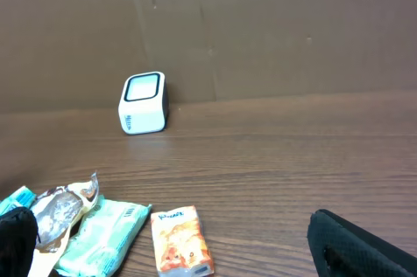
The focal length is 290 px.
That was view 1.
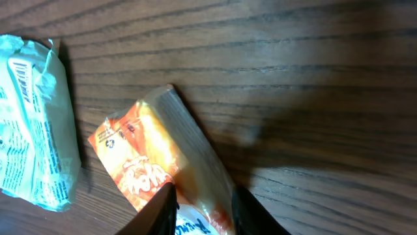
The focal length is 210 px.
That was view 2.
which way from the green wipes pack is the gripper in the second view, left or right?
Right.

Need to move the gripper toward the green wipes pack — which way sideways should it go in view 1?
Left.

